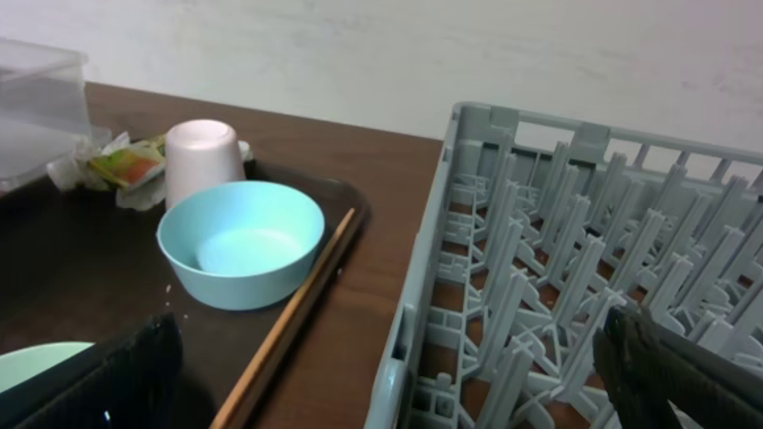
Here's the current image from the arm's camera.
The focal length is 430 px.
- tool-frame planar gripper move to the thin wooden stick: 0.081 m to the left, 0.140 m down
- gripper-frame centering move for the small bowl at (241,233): 0.124 m to the left, 0.117 m down
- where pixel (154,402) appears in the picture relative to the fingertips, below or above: below
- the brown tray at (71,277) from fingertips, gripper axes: 0.231 m to the left, 0.117 m down, 0.185 m forward
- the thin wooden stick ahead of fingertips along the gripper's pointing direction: 0.098 m
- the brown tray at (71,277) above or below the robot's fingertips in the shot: above
